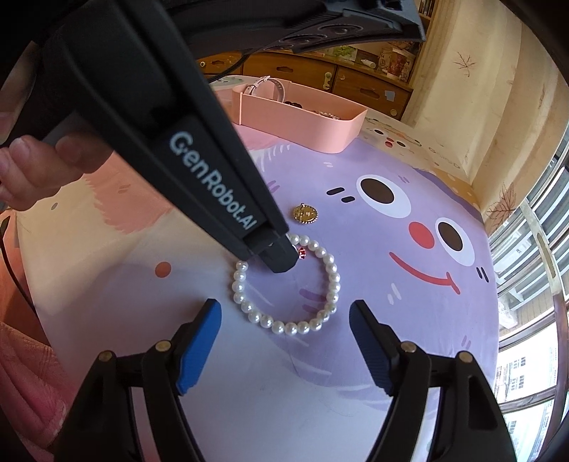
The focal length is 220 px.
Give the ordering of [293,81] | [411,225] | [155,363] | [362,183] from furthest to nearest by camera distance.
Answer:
[293,81]
[362,183]
[411,225]
[155,363]

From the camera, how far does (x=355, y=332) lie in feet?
0.360

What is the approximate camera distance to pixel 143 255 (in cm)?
13.7

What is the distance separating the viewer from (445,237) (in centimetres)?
19.1

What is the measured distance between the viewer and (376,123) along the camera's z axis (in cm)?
36.0

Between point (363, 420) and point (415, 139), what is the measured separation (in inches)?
19.02

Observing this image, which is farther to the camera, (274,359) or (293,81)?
(293,81)

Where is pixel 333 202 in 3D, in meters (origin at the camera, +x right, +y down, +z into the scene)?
(0.044, -0.039, 0.193)

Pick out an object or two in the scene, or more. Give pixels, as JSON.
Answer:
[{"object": "pearl bracelet", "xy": [285, 325]}, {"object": "red stone", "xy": [302, 253]}]

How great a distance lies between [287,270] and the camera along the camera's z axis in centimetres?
14.2

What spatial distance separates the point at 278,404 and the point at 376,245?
140mm

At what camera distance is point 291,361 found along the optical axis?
0.367ft

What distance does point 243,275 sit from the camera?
138 mm

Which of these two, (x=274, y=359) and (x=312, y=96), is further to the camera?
(x=312, y=96)

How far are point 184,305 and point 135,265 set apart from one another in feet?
0.172

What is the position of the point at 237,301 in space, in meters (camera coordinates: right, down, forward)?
(-0.029, 0.035, 0.127)

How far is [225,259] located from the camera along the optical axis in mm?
145

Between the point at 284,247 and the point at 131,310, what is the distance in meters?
0.110
